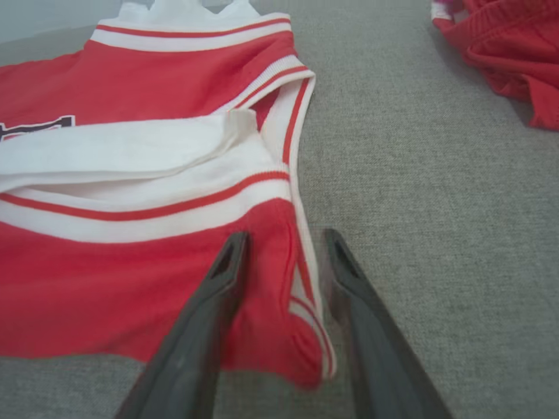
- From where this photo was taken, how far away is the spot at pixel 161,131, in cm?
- 14.4 centimeters
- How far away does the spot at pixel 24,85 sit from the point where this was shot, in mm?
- 230 millimeters
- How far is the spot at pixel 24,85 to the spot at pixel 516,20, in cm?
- 32.6 centimeters
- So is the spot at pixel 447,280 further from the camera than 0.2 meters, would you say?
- No
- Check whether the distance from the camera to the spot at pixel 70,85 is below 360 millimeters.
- Yes
